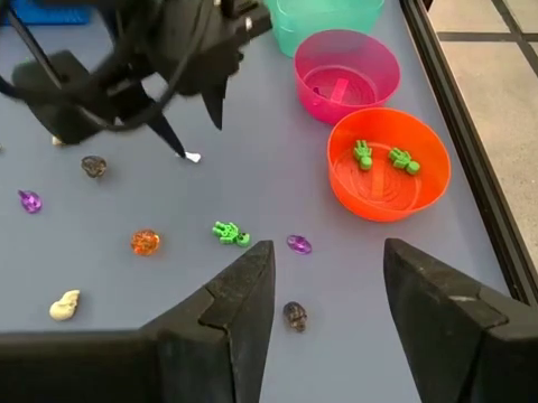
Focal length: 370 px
Input: how far is the pink bowl at (348, 72) in front of gripper along the direction its pointing
Write numbers in words.
Output: Three hundred seventy-nine millimetres
Input: how far is the orange bowl at (387, 162) in front of gripper along the direction its pointing
Write numbers in words.
Output: Two hundred eighty-three millimetres
Input: In the gripper's camera frame: up or down to point at the pink bowl at (348, 72)?
Output: Up
Input: how far left-right is the pink bowl at (348, 72) relative to the hand
Write numbers in words.
Output: Right: fifty-five millimetres
